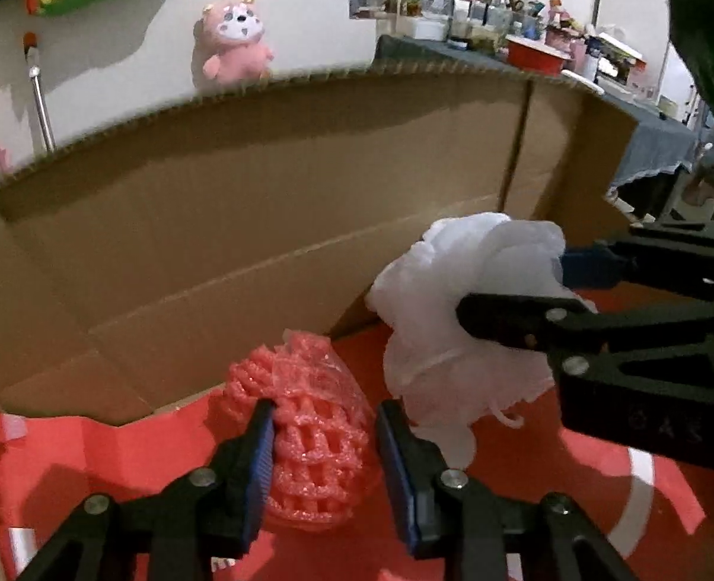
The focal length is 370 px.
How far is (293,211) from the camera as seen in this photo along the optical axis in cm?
12.6

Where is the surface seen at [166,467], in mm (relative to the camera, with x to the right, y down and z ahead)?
(-89, 83, 140)

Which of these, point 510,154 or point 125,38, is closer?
point 510,154

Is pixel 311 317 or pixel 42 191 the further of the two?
pixel 311 317

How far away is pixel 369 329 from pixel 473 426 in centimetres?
7.7

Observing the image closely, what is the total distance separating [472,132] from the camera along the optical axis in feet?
0.466

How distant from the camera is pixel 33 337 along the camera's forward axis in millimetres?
94

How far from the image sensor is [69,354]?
0.108m

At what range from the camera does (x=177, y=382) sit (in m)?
0.154

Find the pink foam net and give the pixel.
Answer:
(309, 435)

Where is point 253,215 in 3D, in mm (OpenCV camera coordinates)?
(-35, -26, 119)

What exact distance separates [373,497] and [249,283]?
0.104 meters

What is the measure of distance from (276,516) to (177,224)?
10.0 cm

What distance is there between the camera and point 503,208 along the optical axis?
0.617 feet

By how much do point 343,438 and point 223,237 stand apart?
0.258 feet

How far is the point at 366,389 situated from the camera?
0.575 ft

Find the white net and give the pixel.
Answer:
[450, 310]

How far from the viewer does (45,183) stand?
7.0 centimetres

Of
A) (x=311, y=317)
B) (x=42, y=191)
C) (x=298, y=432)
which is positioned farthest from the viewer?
(x=311, y=317)
